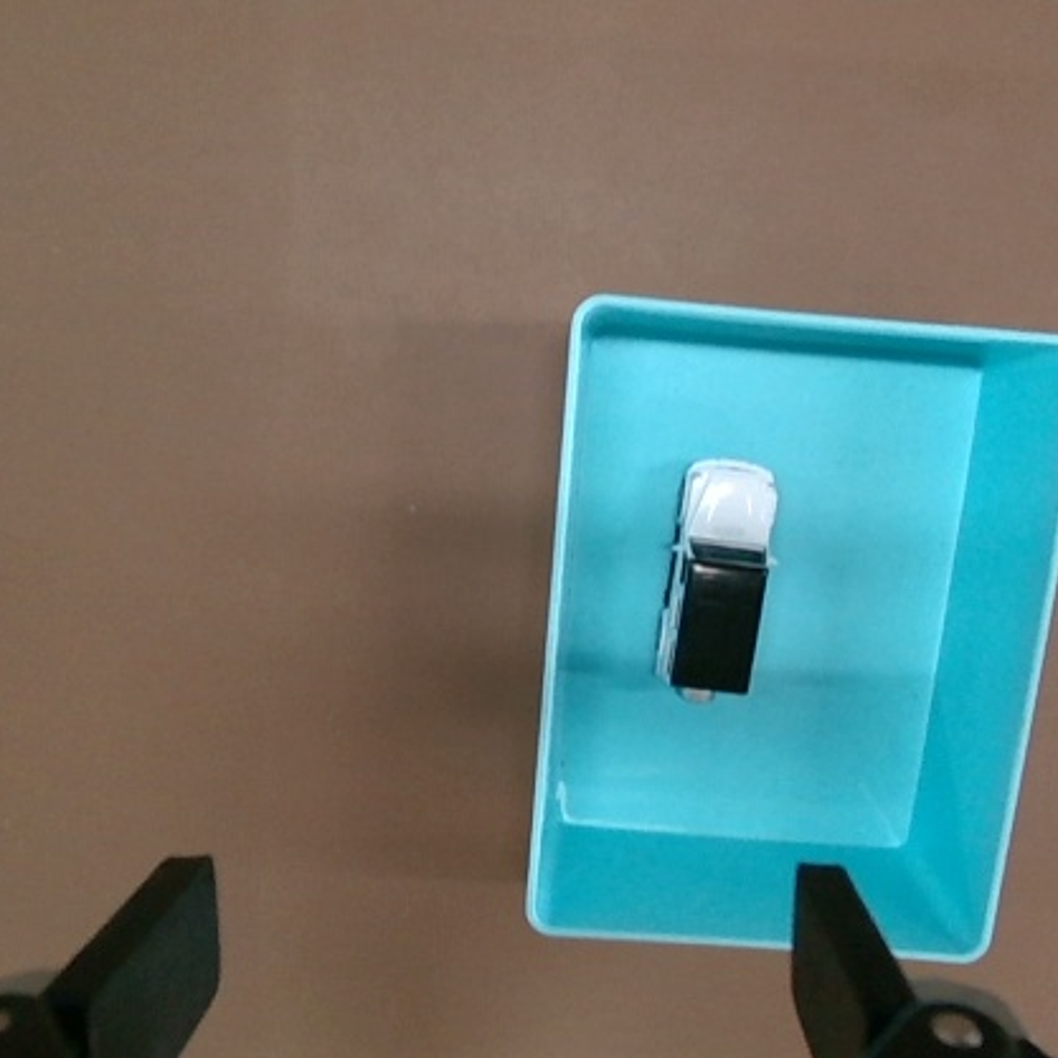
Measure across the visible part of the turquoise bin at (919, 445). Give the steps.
Physical span: about 25.8 cm
Edges: (552, 612), (1040, 654)
Span in pixels = sqrt((1040 - 552)^2 + (654 - 612)^2) = 490 px
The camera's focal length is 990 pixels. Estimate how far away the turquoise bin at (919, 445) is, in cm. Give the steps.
Distance = focal length * physical span / span in pixels = 990 * 25.8 / 490 = 52.1 cm
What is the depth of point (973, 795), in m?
0.520
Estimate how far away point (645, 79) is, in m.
0.516
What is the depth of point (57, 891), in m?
0.603
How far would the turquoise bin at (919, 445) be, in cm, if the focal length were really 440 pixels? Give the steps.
Distance = focal length * physical span / span in pixels = 440 * 25.8 / 490 = 23.2 cm
